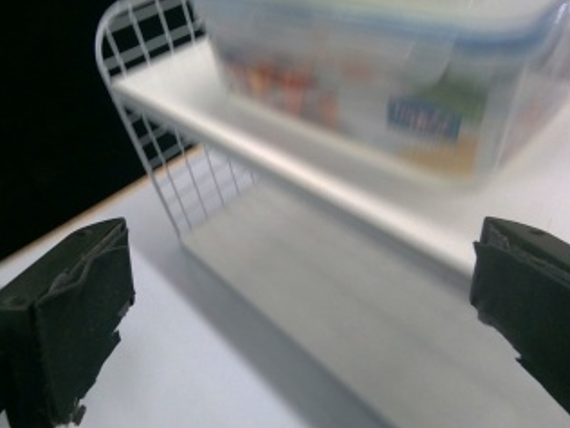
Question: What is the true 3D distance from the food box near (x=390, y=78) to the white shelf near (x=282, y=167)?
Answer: Estimated: 66 millimeters.

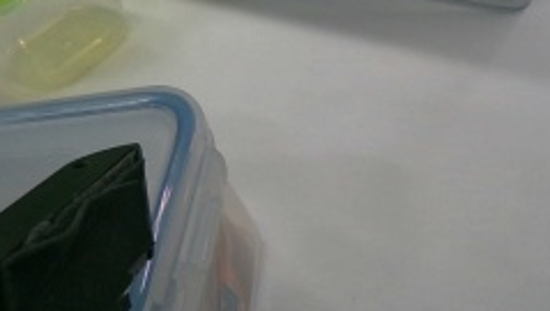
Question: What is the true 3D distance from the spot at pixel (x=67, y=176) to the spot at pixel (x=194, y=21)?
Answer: Estimated: 221 millimeters.

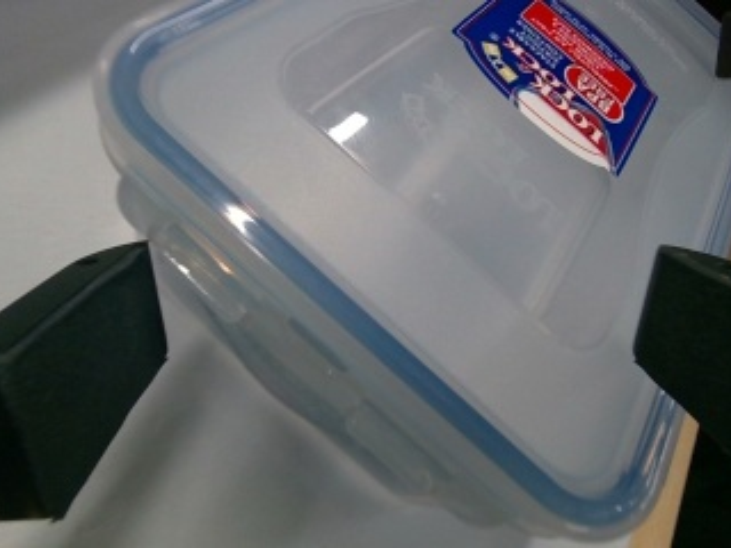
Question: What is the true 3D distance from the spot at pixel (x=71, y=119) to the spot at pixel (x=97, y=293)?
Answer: Estimated: 104 millimeters.

